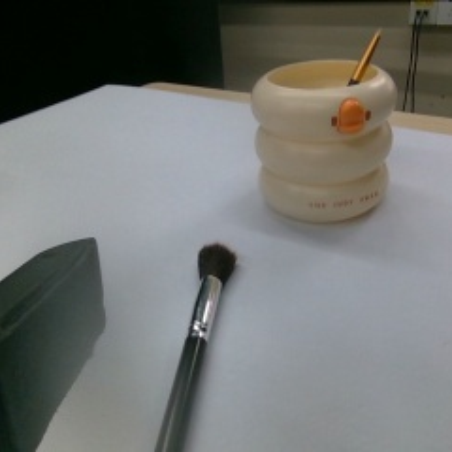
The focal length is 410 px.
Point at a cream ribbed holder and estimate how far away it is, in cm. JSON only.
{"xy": [324, 134], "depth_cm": 26.5}
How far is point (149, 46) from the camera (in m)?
1.447
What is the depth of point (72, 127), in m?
0.545
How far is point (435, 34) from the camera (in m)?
1.369
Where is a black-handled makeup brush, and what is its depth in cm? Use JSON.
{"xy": [217, 258], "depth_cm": 26.4}
